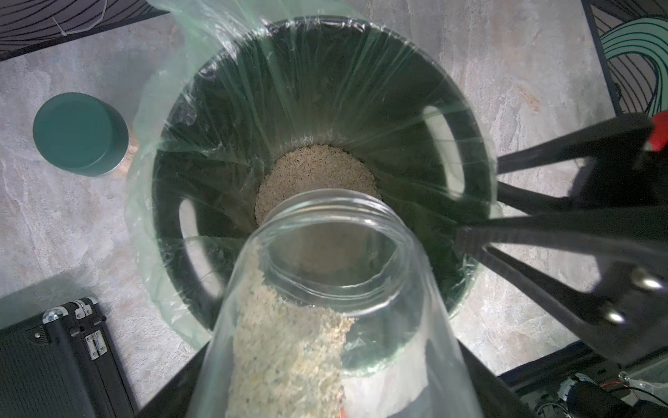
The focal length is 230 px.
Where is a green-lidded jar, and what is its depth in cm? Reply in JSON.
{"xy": [80, 128], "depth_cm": 25.6}
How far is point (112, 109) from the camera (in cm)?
27.0
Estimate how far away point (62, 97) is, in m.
0.255
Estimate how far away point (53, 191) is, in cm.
36.1
